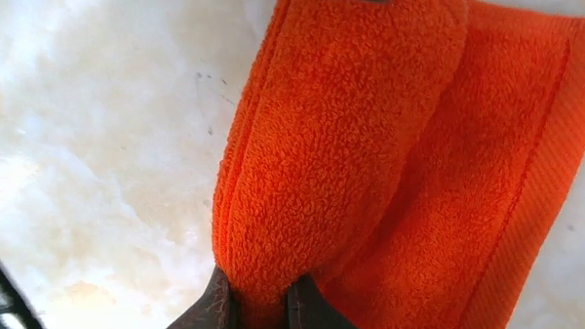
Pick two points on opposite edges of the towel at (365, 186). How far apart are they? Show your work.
Actual size ~ 9.9 cm
Edge pixels: (228, 146), (544, 239)
Apparent size = sqrt((544 - 228)**2 + (239 - 146)**2) = 329 px
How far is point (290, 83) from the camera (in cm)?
10.8
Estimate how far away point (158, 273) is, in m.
0.177
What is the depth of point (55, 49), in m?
0.168
